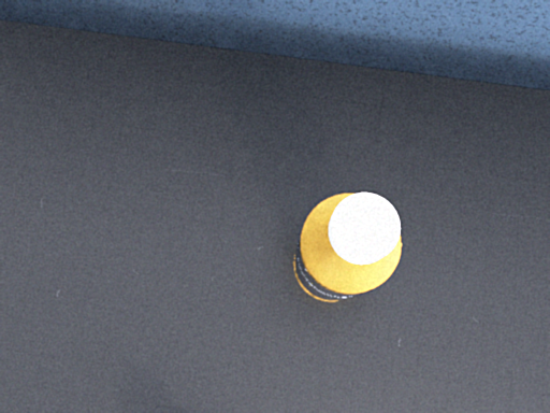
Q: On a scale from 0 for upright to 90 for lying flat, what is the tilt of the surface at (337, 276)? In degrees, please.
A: 23
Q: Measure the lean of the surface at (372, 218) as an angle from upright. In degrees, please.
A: 90
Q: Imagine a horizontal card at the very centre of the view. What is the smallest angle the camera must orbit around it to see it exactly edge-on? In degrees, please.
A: 78
